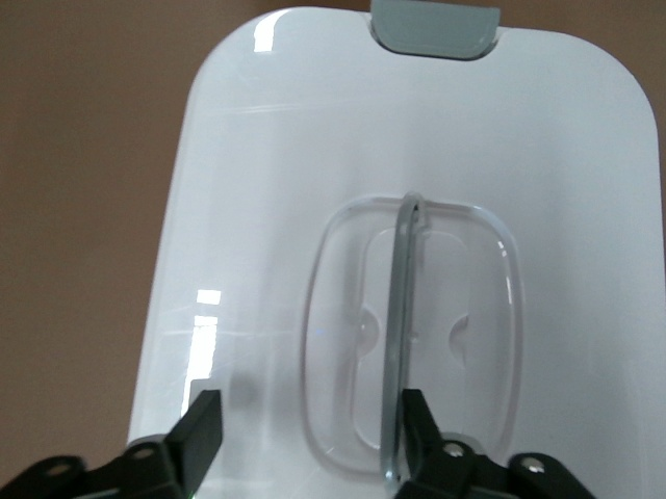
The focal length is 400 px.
In terms of depth, which comes first from the camera: the grey clip or the spot at pixel column 195, row 424? (Use "None" if it's out of view.) -> The spot at pixel column 195, row 424.
In this picture, how far from the camera is the spot at pixel column 591, row 484? -> About 7 inches.
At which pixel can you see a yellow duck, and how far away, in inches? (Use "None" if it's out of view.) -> None
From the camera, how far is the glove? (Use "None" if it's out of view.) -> None
Does the spot at pixel column 613, row 268 or the spot at pixel column 37, row 479 sit farther from the camera? -> The spot at pixel column 613, row 268.
